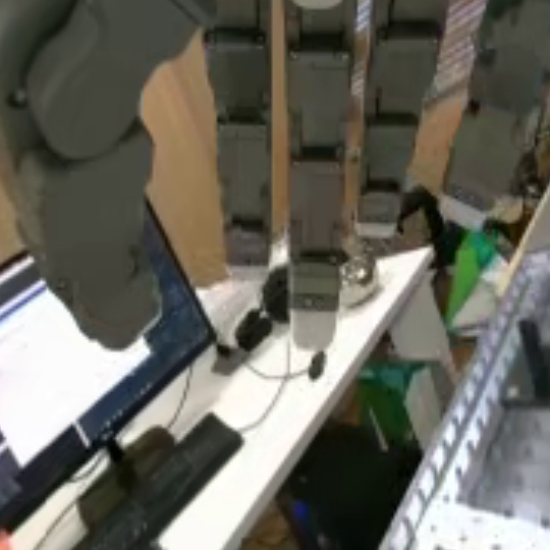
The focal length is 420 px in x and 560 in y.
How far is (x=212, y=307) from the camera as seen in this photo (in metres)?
1.045

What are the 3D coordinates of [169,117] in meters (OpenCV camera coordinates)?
(-0.658, -0.742, 2.677)

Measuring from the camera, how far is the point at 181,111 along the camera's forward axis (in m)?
2.722

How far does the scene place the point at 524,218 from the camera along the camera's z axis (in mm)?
1873

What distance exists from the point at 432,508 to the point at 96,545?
1.963 feet

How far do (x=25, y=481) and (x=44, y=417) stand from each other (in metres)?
0.088

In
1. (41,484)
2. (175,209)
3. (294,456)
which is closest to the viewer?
(294,456)

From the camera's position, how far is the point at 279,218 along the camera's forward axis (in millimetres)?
3383

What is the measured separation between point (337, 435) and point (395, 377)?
303 millimetres

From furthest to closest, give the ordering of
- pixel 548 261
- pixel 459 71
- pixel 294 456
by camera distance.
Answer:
pixel 459 71, pixel 294 456, pixel 548 261

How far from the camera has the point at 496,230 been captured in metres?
1.926

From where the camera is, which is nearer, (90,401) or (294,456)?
(294,456)

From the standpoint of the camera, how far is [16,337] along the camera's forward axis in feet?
2.635

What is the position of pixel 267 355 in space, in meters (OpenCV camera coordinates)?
(-0.017, 0.142, 0.974)

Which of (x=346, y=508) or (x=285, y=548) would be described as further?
(x=285, y=548)

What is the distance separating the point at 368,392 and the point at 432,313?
1.680 feet

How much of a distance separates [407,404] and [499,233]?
1.093 meters

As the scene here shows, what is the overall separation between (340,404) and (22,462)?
150.0 cm

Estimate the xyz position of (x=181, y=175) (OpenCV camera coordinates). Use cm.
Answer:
(-58.2, -46.8, 267.3)

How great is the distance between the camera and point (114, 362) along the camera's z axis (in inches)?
34.12

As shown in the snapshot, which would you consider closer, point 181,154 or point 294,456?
point 294,456

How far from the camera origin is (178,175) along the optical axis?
2.659m

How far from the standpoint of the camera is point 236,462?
0.694m
